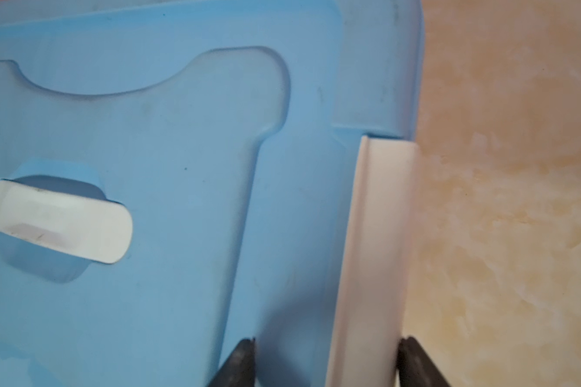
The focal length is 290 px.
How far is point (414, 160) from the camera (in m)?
0.08
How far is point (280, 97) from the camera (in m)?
0.11
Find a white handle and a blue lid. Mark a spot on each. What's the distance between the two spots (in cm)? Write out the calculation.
White handle: pixel (82, 226), depth ≈ 13.2 cm
Blue lid: pixel (186, 93), depth ≈ 12.6 cm
Difference across the image ≈ 7.5 cm
Depth difference = 13.2 - 12.6 = 0.6 cm
Total distance = √(difference across the image² + depth difference²) = √(7.5² + 0.6²) = 7.5 cm
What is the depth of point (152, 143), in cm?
12.9
